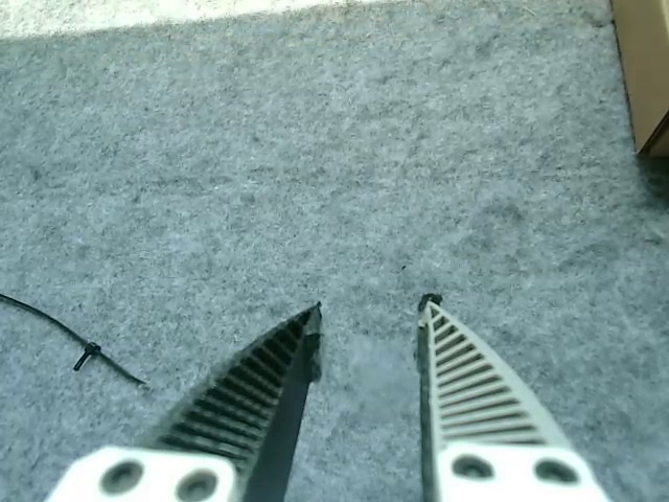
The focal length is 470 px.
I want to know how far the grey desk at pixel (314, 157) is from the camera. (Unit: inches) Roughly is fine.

9 in

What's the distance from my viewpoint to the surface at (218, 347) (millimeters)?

205 mm

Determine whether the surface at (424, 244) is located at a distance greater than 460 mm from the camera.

Nope

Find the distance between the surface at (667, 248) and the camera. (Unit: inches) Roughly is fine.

7 in

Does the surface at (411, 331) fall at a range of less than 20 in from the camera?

Yep

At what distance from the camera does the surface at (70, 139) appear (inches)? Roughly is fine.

10 in

